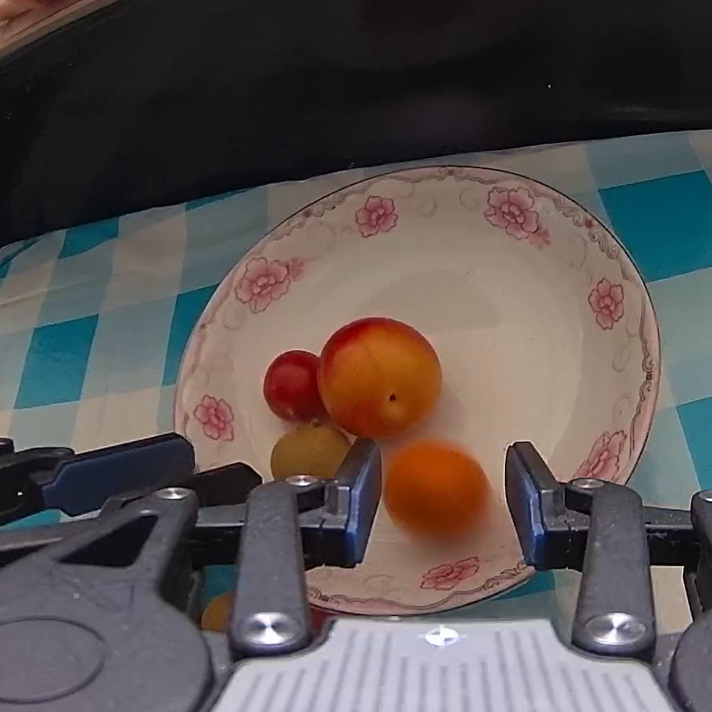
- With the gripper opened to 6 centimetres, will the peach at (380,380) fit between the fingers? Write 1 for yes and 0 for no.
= 1
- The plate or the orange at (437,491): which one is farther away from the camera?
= plate
